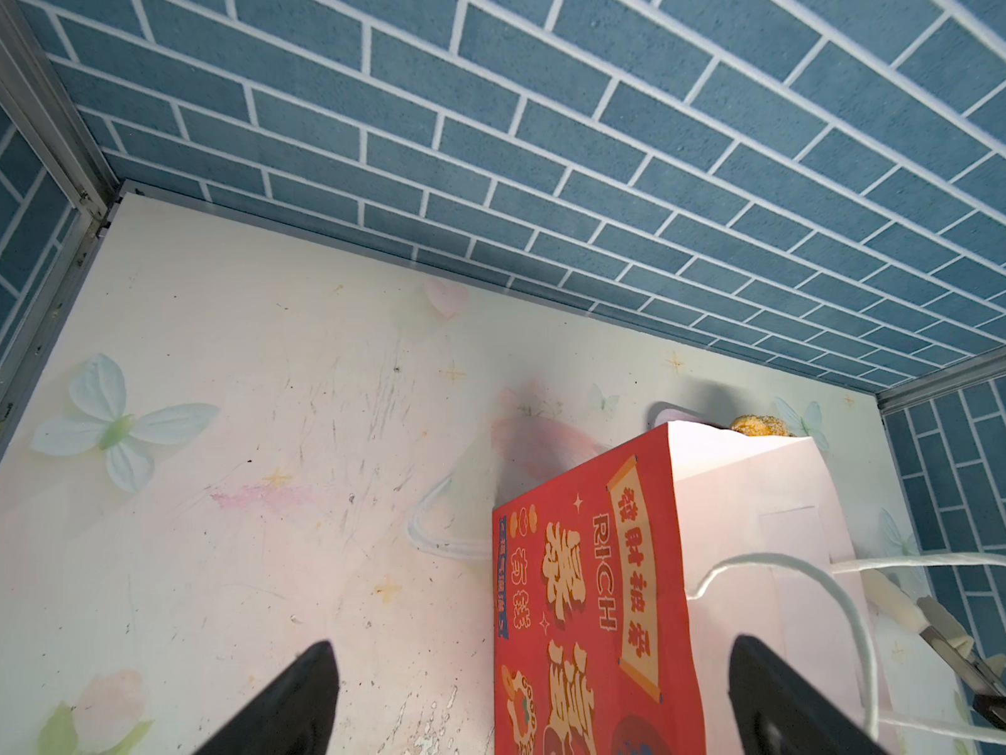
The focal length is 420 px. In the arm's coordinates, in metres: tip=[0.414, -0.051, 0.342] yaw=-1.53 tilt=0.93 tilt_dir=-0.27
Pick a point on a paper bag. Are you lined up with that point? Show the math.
Paper bag: pixel (608, 656)
Going straight down, the gripper lands at: (383, 620)
Offset right in the image: about 0.102 m
Offset up in the image: about -0.014 m
Image right, in the arm's axes = (cos(yaw), sin(yaw)) = (cos(-1.53), sin(-1.53)) = (0.041, -0.999)
Image up, in the arm's axes = (-sin(yaw), cos(yaw)) = (0.999, 0.041)
Move = offset right * image right + offset up * image up = 0.102 * (0.041, -0.999) + (-0.014) * (0.999, 0.041) = (-0.010, -0.102) m
Target = tip + move = (0.414, -0.051) + (-0.010, -0.102) = (0.404, -0.153) m
Distance to move = sqrt((-0.010)^2 + (-0.102)^2) = 0.102 m
Lined up (within 0.02 m)? 0.102 >= 0.02, so no
